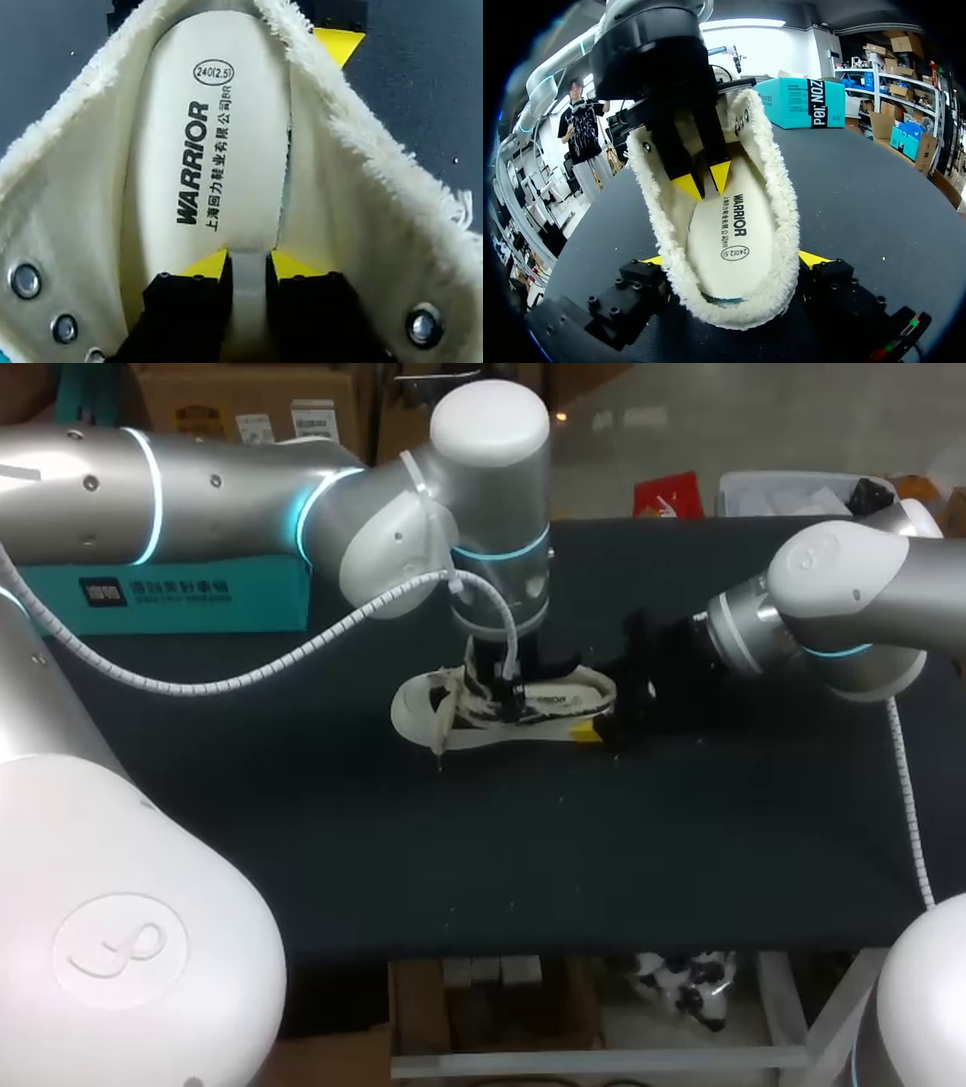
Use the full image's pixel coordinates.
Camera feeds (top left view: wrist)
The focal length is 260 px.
**Question:** distance camera the spot at (53, 74)
**Answer:** 137 millimetres.

**Question:** distance camera the shoe at (42, 240)
**Answer:** 51 millimetres.

**Question:** distance camera the spot at (74, 228)
**Answer:** 65 millimetres.

**Question:** distance camera the spot at (88, 51)
**Answer:** 131 millimetres.

**Question:** distance camera the insole at (212, 156)
**Answer:** 105 millimetres.

**Question:** distance camera the spot at (322, 228)
**Answer:** 89 millimetres.

**Question:** How far does the camera sit from the spot at (62, 1)?
**Answer:** 137 millimetres.

